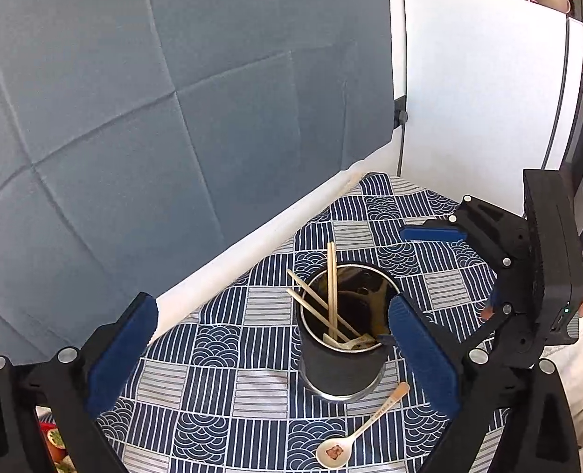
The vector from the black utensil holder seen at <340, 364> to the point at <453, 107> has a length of 74 cm.
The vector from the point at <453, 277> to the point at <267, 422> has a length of 38 cm.
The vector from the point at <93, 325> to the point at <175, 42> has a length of 45 cm.
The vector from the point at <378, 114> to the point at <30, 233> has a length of 77 cm.
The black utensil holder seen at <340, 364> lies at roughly 24 cm from the camera.
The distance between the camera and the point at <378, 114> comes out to 68 cm.
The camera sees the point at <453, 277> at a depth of 44 cm.
